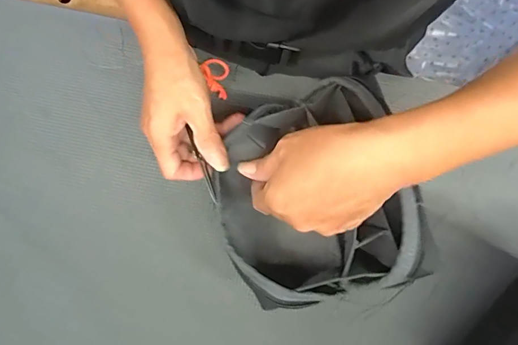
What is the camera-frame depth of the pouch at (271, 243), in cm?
30.2
